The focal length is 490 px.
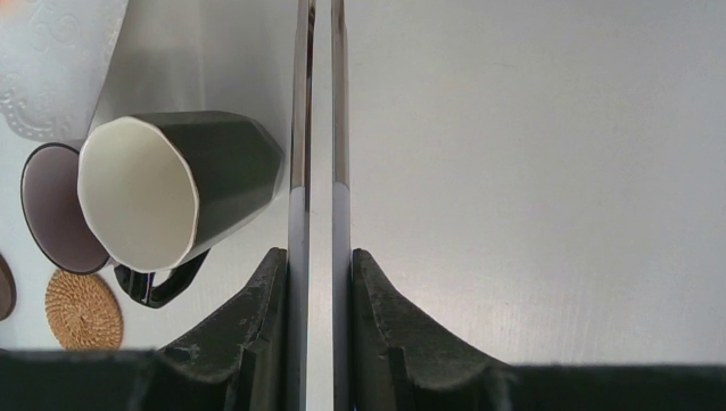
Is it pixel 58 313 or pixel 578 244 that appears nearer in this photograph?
pixel 578 244

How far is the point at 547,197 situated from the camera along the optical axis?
28.5 cm

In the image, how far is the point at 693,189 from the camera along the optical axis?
0.260m

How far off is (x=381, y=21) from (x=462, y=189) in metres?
0.112

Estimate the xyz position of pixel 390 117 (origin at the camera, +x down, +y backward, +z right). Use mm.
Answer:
(-54, -306, 16)

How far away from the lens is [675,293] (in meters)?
0.273

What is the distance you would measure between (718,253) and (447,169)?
0.144m

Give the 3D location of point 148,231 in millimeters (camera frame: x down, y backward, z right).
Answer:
(14, -263, -119)

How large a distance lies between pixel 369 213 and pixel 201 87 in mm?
153

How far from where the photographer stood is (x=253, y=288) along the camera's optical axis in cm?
10.7

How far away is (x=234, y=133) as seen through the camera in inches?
11.33

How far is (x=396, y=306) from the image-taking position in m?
0.099

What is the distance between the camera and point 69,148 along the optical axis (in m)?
0.293

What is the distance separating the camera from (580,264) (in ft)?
0.941

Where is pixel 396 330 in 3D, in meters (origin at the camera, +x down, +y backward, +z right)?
(0.022, -0.087, 0.006)

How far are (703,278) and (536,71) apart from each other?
13.9cm

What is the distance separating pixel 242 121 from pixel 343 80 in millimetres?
69

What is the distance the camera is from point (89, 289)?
1.433ft

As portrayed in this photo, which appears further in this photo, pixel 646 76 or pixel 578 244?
pixel 578 244

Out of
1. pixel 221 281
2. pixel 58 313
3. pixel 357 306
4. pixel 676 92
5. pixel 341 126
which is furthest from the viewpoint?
pixel 58 313

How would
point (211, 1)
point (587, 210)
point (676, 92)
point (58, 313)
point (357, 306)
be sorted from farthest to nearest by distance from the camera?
1. point (58, 313)
2. point (211, 1)
3. point (587, 210)
4. point (676, 92)
5. point (357, 306)

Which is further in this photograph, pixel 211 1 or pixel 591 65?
pixel 211 1

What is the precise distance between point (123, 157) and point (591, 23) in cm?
25.5
